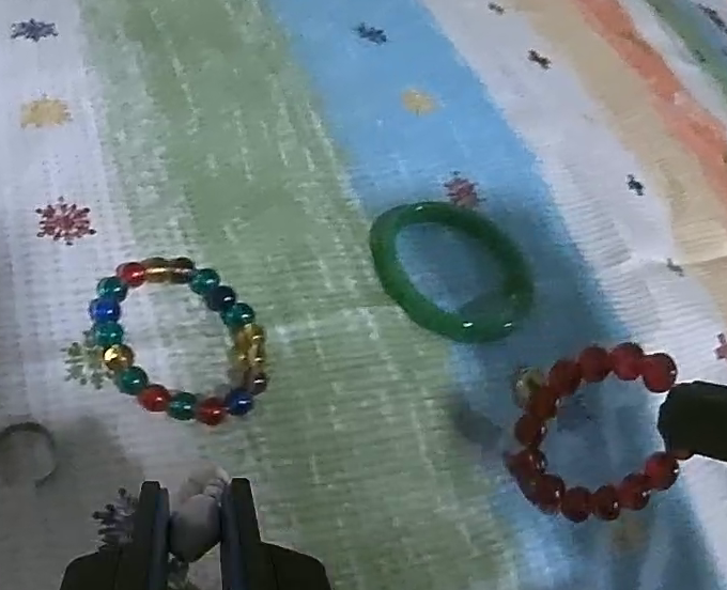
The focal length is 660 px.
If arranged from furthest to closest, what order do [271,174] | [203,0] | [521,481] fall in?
[203,0] > [271,174] > [521,481]

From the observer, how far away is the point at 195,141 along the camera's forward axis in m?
0.279

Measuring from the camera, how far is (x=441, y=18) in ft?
1.394

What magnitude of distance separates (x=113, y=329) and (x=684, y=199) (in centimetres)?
39.3

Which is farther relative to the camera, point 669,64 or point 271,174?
point 669,64

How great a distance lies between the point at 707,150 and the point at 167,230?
0.464m

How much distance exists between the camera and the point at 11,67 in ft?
0.860

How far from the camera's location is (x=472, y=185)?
1.098 feet

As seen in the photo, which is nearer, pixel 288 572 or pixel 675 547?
pixel 288 572

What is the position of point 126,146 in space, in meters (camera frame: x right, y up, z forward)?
(-0.098, 0.065, 0.262)

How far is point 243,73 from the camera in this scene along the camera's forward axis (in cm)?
31.6

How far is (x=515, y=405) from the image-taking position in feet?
0.885

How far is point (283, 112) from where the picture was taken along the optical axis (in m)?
0.311

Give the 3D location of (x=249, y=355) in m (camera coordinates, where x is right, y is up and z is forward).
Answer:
(-0.041, -0.022, 0.232)

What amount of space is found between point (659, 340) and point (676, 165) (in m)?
0.187

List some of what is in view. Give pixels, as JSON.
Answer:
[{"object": "small silver ring", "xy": [27, 454]}, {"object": "pale white bead bracelet", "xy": [198, 522]}, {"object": "multicolour bead bracelet", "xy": [182, 340]}, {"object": "green bangle", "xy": [454, 286]}]

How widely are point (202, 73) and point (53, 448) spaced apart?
0.657 ft

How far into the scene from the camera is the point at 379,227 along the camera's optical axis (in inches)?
11.48
